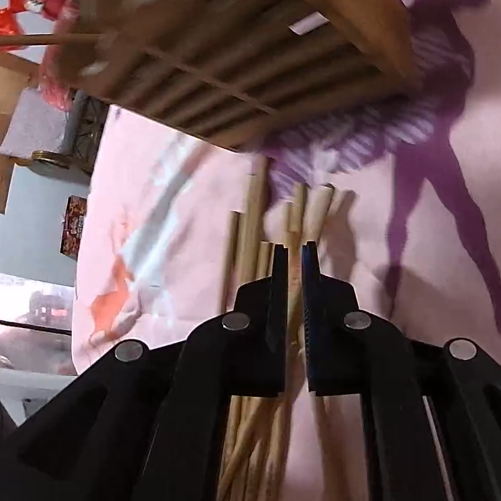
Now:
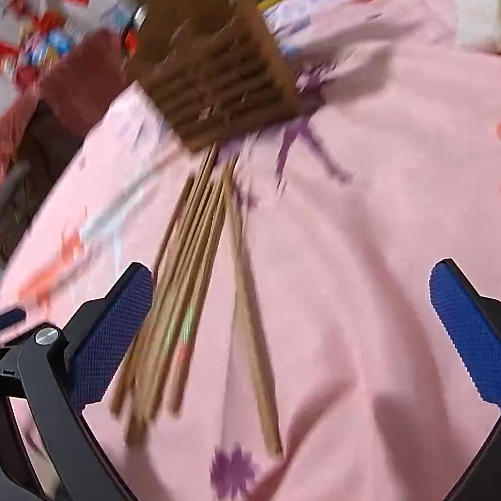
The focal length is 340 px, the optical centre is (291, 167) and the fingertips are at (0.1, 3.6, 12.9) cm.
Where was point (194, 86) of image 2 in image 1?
[181, 74]
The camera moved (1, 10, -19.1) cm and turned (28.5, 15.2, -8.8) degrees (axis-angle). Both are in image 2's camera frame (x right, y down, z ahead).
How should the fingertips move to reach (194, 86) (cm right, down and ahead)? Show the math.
Match in image 1: (181, 74)
Lens distortion: small
Corrected for the turn = (181, 74) rotated by (-28.5, -15.2, 8.8) degrees = (77, 221)
Disparity in y = 221 - 86 = 135 px
Pixels from centre = 221 - 167 = 54 px
Depth = (focal length · move down - pixels from centre · move ahead) / disparity = (340 · 10 - 54 · (-19.1)) / 135 = (3400 - (-1031.4)) / 135 = 4431.4 / 135 = 32.8 cm
Right of the camera ≈ -9.9 cm
Down from the camera ≈ -8.3 cm
Offset = (right, down, depth) - fingertips = (-9.9, -8.3, 32.8) - (0.1, 3.6, 12.9) = (-10.0, -11.9, 19.9) cm
Would the fingertips close on that exact spot? no
